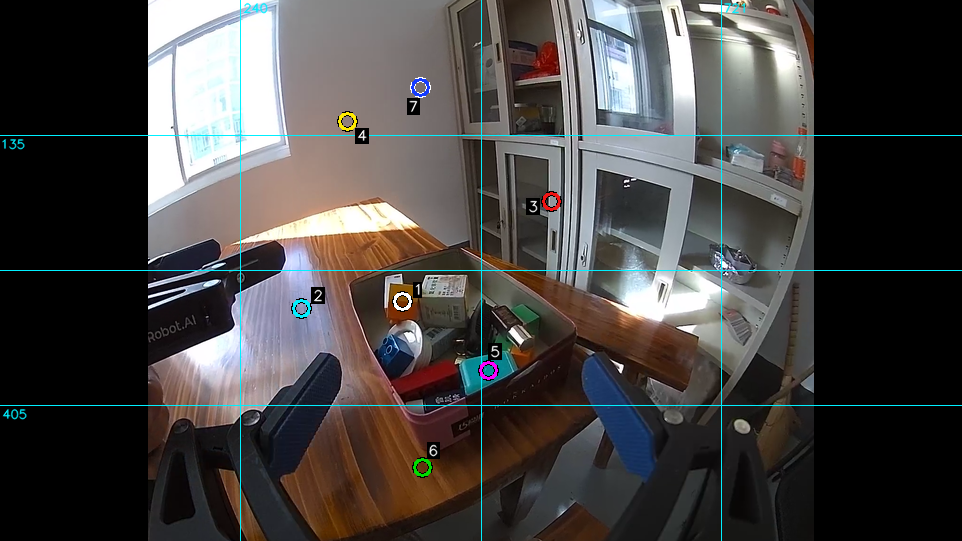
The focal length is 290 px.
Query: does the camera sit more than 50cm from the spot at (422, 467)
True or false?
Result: False
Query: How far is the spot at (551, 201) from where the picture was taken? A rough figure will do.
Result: 118cm
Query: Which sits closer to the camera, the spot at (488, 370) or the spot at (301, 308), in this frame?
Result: The spot at (488, 370)
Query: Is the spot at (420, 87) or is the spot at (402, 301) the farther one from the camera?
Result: The spot at (420, 87)
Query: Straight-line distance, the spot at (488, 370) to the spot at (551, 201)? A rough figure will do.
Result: 104cm
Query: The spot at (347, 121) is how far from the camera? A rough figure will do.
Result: 124cm
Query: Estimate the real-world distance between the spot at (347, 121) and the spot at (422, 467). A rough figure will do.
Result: 153cm
